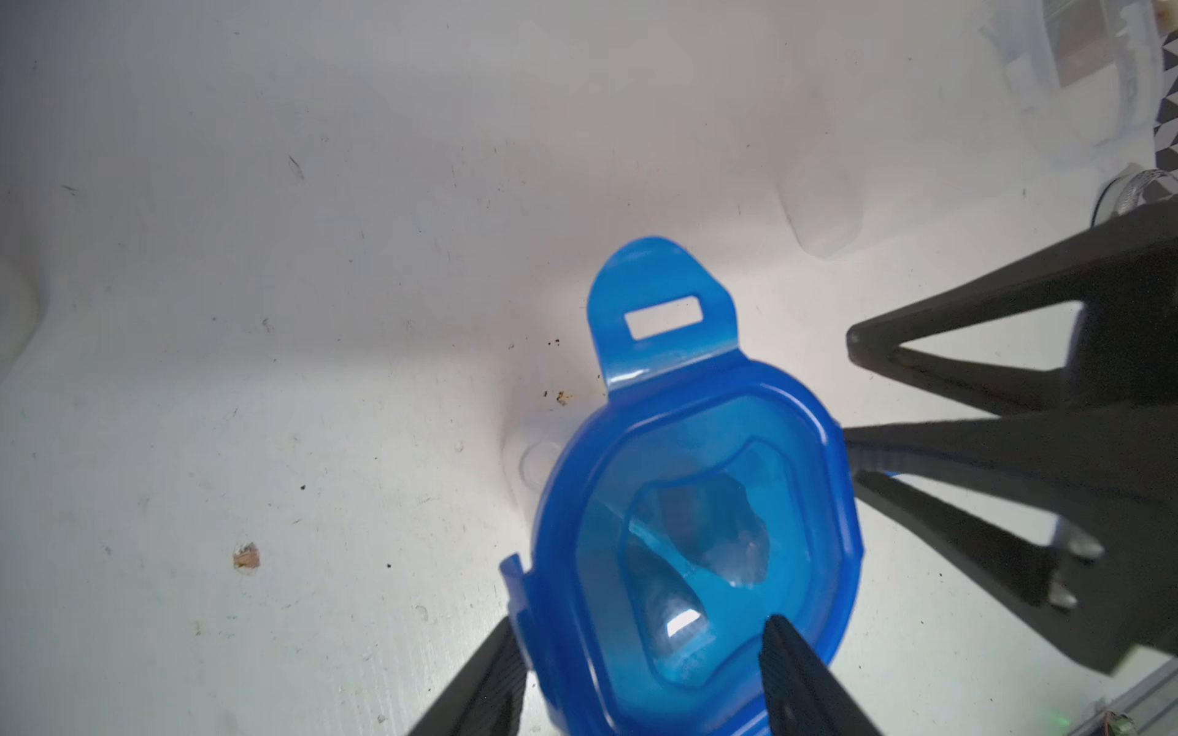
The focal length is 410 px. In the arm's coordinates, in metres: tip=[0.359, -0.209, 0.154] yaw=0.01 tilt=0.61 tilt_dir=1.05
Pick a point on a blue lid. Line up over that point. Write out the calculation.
Blue lid: at (694, 510)
Where the gripper would land: (626, 628)
Offset right in the picture ≈ 0.015 m
Offset up in the picture ≈ 0.025 m
Picture right, in the arm's axes = (cos(yaw), sin(yaw)) = (cos(0.01), sin(0.01)) = (1.000, 0.010)
Picture up, in the arm's axes = (-sin(yaw), cos(yaw)) = (-0.010, 1.000)
Move = offset right × picture right + offset up × picture up = 0.015 × (1.000, 0.010) + 0.025 × (-0.010, 1.000) = (0.015, 0.025) m
New position = tip + move = (0.359, -0.209) + (0.015, 0.025) = (0.374, -0.184) m
Length of the move = √(0.015² + 0.025²) = 0.029 m
Lined up before moving (within 0.02 m)? 0.029 ≥ 0.02, so no
